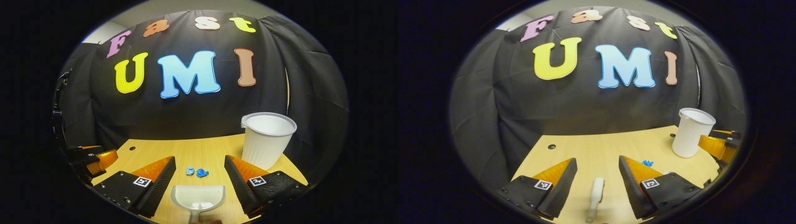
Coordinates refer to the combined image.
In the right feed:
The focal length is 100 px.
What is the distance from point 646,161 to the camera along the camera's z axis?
0.40m

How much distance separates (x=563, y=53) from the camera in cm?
44.7

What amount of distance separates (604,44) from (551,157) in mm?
770

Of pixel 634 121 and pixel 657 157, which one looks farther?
pixel 634 121

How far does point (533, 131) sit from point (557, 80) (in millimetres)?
433

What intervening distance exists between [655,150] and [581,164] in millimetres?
423

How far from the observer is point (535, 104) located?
531 millimetres

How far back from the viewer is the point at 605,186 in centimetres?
28.7

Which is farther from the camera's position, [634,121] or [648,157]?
[634,121]

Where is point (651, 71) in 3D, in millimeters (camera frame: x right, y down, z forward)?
(343, -300, 501)

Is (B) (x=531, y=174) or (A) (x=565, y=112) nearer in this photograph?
(B) (x=531, y=174)

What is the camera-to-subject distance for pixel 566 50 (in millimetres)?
438

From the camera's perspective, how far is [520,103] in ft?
1.70

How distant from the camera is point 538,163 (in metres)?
0.38

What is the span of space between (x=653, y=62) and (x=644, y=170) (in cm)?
67.4

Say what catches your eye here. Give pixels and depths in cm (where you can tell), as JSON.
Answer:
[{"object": "small broom", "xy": [595, 196]}, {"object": "pale wooden desktop", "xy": [597, 149], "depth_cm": 52.6}]

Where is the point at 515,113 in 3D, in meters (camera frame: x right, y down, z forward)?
(-0.592, 0.001, 0.531)

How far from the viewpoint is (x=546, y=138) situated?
23.74 inches
